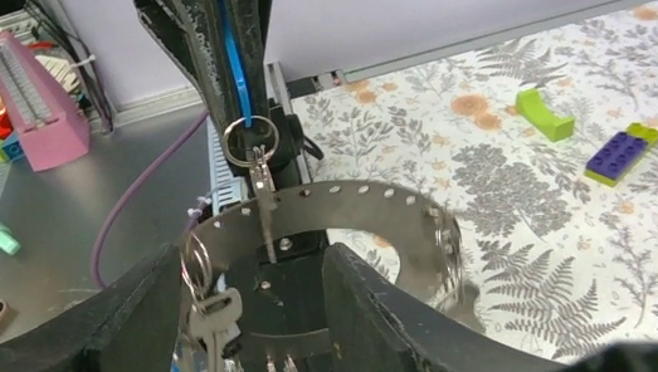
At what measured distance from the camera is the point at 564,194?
0.624m

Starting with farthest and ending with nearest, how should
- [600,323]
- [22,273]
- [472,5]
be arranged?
[472,5] > [22,273] > [600,323]

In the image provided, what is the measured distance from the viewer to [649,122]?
0.679 metres

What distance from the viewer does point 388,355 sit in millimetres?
80

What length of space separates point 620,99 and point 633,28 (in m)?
0.162

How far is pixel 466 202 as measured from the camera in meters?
0.634

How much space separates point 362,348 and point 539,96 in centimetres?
67.7

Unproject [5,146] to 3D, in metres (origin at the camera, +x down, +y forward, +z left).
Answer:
(-0.064, 0.817, 0.524)

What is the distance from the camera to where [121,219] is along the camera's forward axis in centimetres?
70.0

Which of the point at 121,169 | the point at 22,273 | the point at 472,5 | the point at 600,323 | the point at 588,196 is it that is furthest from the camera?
the point at 472,5

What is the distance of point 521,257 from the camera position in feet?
1.885

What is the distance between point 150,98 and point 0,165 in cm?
27.2

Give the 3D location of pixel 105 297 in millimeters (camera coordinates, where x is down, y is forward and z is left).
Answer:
(21, 98, 42)

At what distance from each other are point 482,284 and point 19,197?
654 millimetres

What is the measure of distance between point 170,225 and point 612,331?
0.485 m

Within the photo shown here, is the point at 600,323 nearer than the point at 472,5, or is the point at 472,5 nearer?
the point at 600,323

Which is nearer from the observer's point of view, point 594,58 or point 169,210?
point 169,210

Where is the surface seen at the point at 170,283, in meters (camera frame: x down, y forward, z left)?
(0.023, 0.125, 0.038)

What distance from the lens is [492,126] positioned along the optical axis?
2.348 ft

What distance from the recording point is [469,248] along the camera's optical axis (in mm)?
592

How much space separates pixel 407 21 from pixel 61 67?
25.17 inches

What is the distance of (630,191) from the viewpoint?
0.613 metres

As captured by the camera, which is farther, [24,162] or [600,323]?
[24,162]
